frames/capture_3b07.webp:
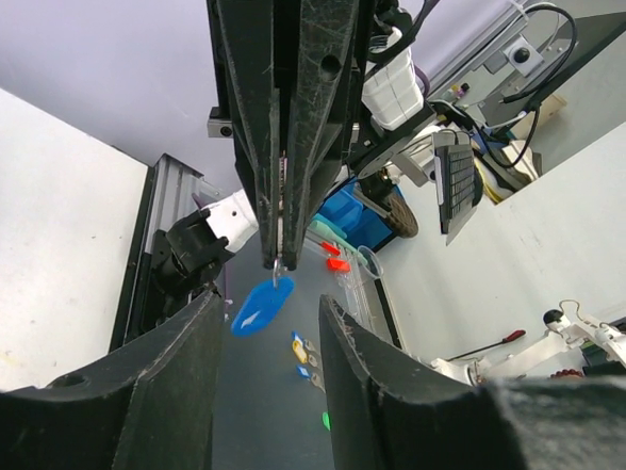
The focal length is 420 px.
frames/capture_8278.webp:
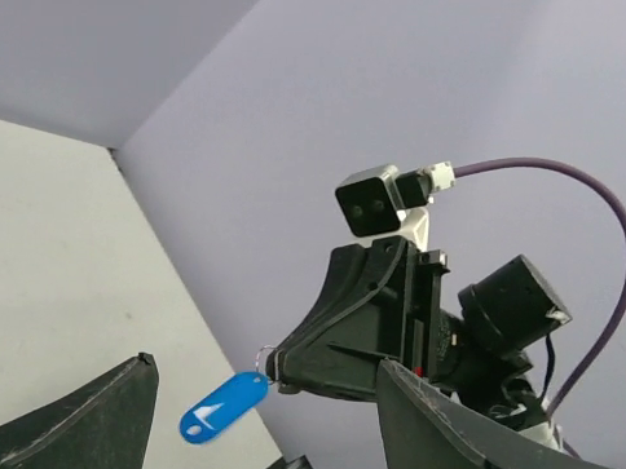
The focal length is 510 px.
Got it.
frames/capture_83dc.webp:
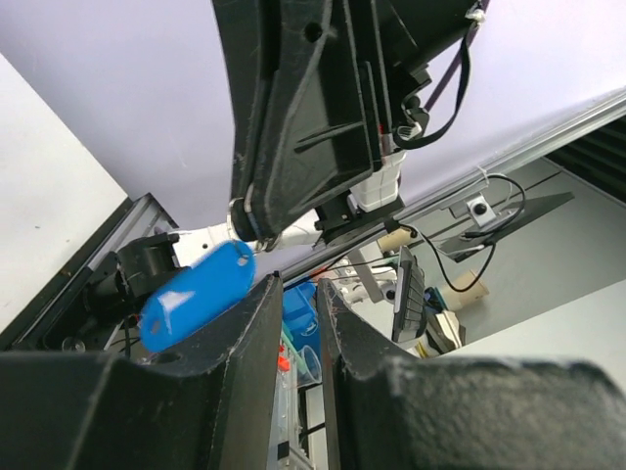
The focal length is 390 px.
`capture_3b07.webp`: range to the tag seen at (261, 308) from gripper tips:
3.1 centimeters
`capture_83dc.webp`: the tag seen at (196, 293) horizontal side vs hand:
Left
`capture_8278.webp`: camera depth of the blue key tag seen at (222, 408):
22.9 centimeters
